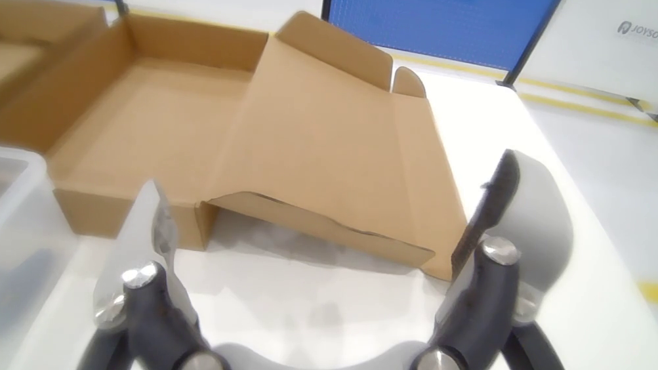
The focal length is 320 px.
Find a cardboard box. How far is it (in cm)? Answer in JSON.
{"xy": [300, 129], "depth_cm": 34.7}
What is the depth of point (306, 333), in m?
0.250
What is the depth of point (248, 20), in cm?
233.8
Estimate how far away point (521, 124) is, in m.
0.517
